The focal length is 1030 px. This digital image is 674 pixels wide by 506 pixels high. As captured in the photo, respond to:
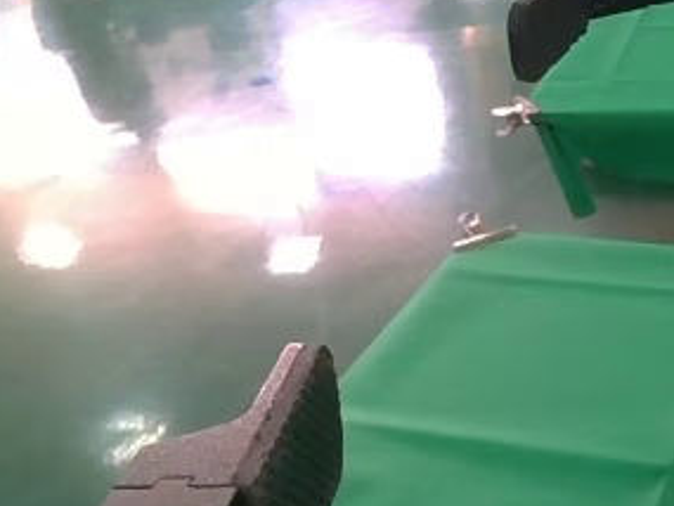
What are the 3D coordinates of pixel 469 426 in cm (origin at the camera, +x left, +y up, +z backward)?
(-11.0, -14.4, -84.9)

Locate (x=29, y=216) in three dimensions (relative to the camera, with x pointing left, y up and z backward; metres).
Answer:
(0.711, 0.082, -2.755)

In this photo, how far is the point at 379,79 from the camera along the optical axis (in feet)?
10.850

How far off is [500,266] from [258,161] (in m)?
1.849

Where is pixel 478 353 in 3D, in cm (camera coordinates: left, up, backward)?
(-13.0, -9.2, -93.7)

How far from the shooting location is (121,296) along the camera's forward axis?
92.69 inches

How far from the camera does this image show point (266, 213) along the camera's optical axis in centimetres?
260.3

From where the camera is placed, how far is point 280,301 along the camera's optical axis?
224.6 cm

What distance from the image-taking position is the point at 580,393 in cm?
86.6

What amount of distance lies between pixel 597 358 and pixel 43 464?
1.243 meters

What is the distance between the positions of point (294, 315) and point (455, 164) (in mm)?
756

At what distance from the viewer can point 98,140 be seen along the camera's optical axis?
10.251 feet

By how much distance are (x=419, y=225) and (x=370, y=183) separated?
266 mm

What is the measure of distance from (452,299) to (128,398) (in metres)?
1.135

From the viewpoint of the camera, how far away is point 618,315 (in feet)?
3.164

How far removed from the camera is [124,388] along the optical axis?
2049 millimetres

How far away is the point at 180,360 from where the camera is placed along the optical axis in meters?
2.103
